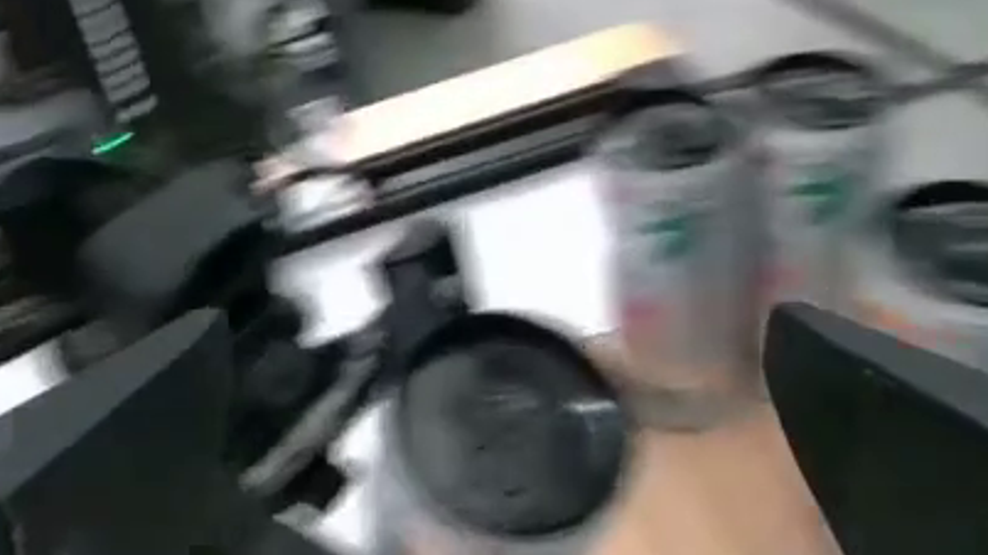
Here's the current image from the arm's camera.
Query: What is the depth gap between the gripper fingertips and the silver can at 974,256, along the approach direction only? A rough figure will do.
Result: 0.11 m more.
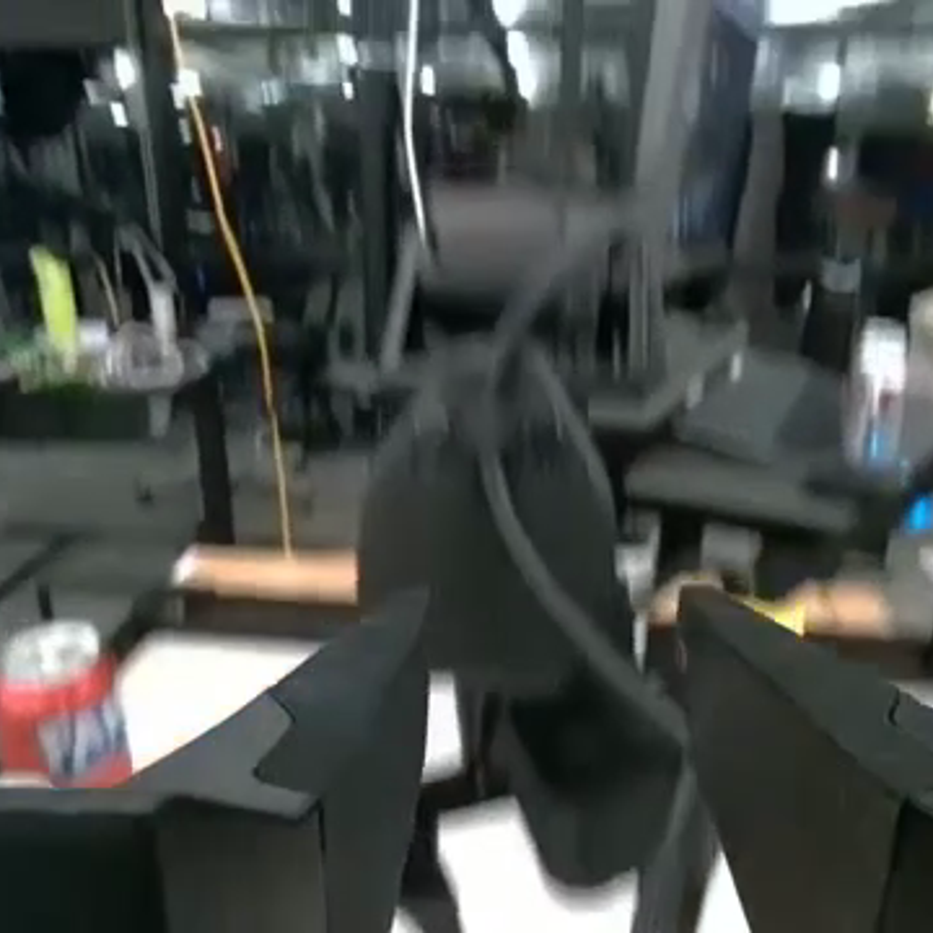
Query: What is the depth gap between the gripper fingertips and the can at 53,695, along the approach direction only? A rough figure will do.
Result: 0.26 m more.
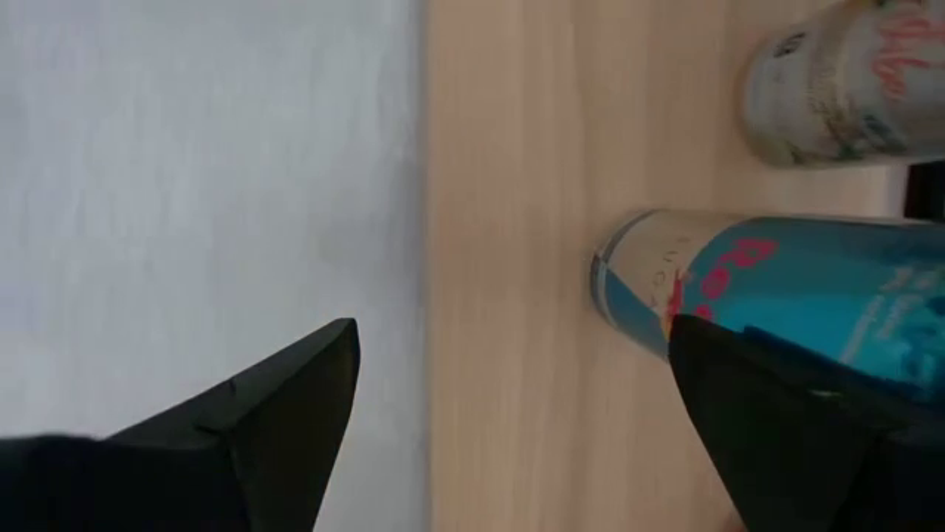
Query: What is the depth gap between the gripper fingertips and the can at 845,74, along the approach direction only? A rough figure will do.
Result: 0.06 m more.
